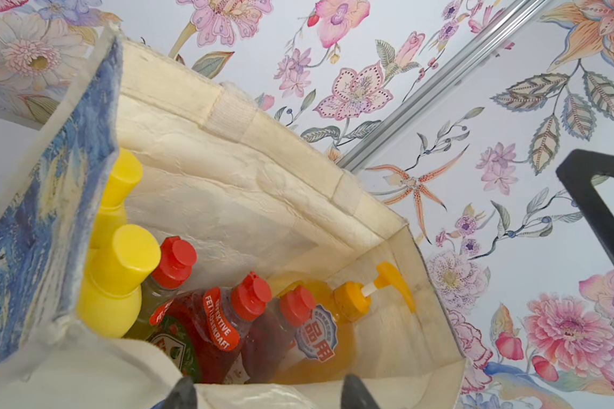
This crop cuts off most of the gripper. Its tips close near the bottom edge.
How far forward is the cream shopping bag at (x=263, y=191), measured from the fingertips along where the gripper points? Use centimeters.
22.5

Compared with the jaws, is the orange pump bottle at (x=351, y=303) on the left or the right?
right

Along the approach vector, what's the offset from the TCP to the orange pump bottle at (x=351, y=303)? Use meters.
0.215

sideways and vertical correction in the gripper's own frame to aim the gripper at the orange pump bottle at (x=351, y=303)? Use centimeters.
8.1 to the right, 16.8 down

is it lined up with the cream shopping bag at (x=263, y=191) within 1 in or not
no

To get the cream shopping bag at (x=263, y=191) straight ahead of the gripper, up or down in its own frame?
down

